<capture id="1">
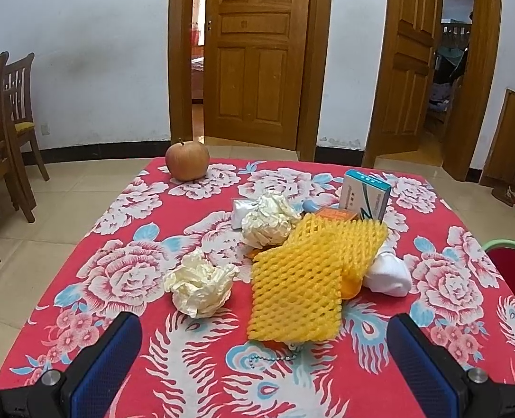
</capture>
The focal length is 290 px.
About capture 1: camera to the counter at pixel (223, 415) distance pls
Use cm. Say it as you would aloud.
Sixteen centimetres.
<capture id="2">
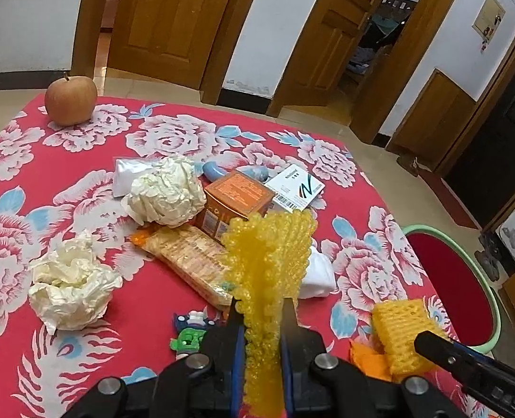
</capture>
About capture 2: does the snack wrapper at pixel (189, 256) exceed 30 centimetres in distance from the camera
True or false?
False.
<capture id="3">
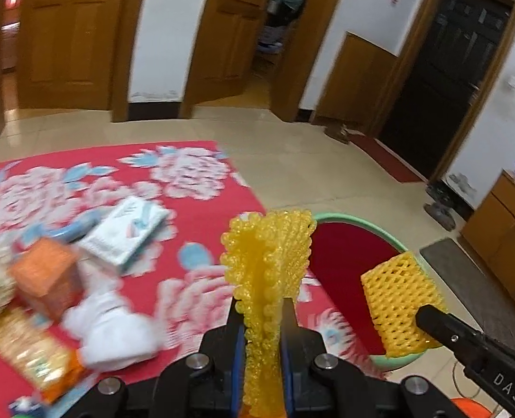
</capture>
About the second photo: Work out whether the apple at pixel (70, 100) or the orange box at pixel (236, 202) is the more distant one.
The apple.
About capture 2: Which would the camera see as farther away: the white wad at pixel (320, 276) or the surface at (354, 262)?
The surface at (354, 262).
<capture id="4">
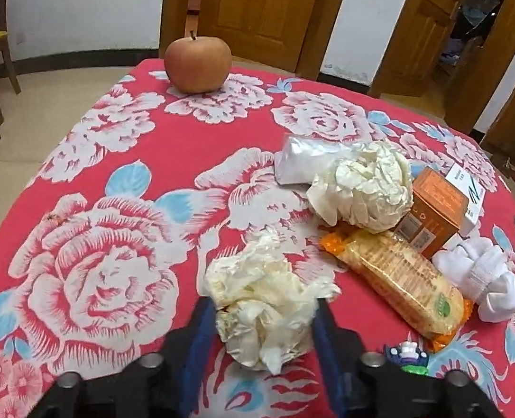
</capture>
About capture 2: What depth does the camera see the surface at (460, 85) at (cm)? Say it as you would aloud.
One hundred ninety-seven centimetres.
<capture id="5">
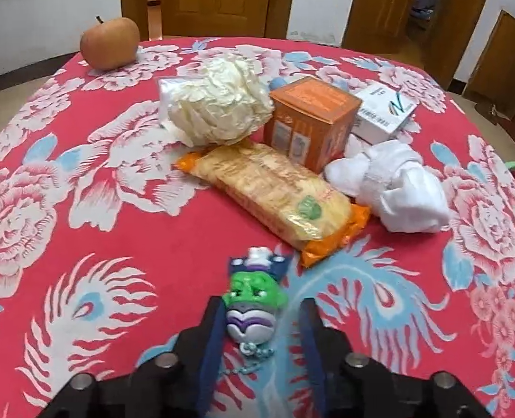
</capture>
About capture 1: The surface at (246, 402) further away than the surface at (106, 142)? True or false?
False.
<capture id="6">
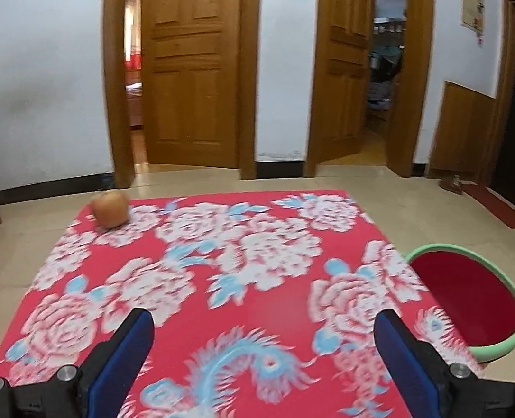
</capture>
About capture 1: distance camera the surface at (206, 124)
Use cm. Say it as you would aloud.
Two hundred thirty-one centimetres.
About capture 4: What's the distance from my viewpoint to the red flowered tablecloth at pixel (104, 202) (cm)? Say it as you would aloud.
Seventeen centimetres.
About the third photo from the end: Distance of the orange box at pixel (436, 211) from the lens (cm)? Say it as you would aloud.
Sixteen centimetres.
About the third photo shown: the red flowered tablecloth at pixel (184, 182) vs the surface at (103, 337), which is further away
The red flowered tablecloth at pixel (184, 182).
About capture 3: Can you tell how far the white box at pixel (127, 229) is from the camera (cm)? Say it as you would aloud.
Twenty-six centimetres.
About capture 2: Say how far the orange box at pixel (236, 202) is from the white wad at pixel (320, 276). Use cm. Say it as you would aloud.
Nine centimetres.
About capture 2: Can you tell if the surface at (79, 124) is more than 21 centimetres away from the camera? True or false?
True.
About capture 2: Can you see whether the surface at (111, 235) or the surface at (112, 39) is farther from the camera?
The surface at (112, 39).
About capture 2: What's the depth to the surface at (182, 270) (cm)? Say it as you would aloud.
Twenty centimetres.
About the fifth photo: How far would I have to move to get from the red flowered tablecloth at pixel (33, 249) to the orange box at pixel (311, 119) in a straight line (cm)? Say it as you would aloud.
Eighteen centimetres.
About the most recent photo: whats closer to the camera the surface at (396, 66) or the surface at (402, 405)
The surface at (402, 405).
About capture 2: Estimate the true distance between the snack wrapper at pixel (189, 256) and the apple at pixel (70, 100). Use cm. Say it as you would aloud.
Twenty-five centimetres.
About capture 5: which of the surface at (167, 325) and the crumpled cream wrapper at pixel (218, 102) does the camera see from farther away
The crumpled cream wrapper at pixel (218, 102).
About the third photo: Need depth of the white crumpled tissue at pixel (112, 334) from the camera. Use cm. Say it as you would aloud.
Sixteen centimetres.
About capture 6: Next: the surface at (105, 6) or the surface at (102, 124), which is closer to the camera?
The surface at (105, 6).
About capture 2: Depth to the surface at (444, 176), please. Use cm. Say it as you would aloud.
Two hundred fifty-nine centimetres.
